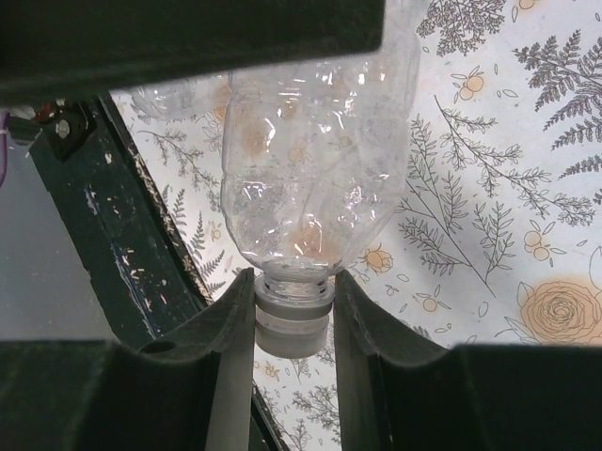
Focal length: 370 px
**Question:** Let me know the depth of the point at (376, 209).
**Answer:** The camera is 11.7 cm from the point at (376, 209).

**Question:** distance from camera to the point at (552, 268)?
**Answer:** Roughly 22.3 cm from the viewpoint.

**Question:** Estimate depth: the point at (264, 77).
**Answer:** About 10.9 cm.

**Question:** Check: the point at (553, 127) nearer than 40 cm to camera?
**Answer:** yes

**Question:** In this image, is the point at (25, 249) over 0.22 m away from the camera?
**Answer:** yes

